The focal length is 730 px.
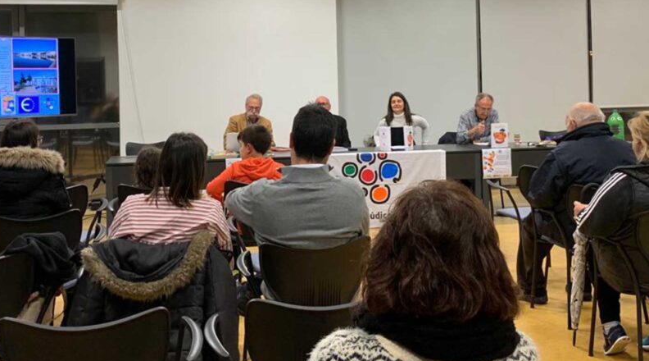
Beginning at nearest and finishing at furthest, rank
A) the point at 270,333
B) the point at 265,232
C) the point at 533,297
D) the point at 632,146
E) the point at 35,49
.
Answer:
1. the point at 270,333
2. the point at 265,232
3. the point at 632,146
4. the point at 533,297
5. the point at 35,49

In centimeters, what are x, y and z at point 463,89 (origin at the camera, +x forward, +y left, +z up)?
(887, -168, 110)

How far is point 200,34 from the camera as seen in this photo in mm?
8191

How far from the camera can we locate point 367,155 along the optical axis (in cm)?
630

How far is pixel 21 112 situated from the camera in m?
6.52

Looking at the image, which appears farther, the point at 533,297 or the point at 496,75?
the point at 496,75

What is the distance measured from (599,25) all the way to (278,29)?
3.99m

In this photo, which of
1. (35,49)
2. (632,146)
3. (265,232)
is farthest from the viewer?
(35,49)

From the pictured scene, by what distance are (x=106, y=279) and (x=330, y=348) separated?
120cm

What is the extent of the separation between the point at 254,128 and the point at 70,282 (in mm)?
1524

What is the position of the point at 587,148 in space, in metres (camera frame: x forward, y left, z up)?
(3.84, -1.38, 0.17)

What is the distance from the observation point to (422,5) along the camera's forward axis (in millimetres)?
8706

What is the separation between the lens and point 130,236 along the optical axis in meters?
2.46

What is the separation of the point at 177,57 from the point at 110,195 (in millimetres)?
2543

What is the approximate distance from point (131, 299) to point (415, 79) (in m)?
6.94

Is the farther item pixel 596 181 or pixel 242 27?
pixel 242 27

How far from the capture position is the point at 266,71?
8342mm

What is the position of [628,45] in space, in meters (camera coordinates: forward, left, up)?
(9.11, -3.78, 1.68)

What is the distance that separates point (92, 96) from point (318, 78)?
2.62 metres

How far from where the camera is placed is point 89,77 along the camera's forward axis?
8380mm

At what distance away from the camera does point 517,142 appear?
283 inches

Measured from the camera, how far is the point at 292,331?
6.37 feet

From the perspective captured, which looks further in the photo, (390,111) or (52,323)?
(390,111)
